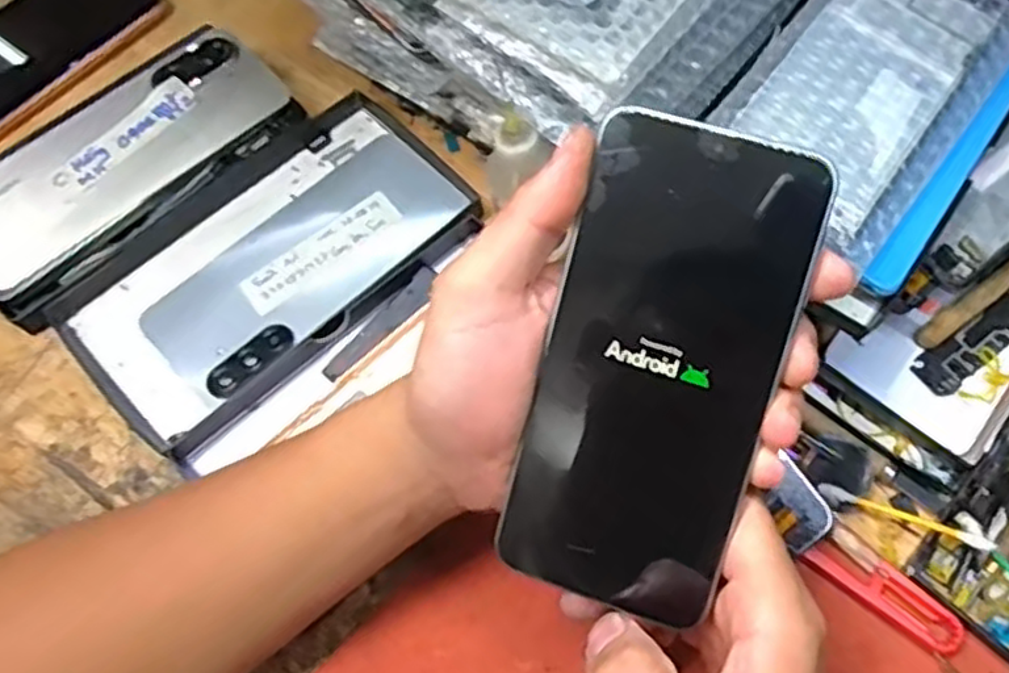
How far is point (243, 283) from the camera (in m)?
0.414
